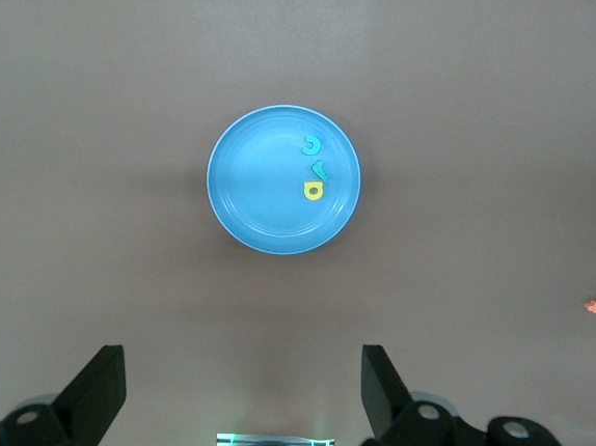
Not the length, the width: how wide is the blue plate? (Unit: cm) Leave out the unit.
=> 19.7
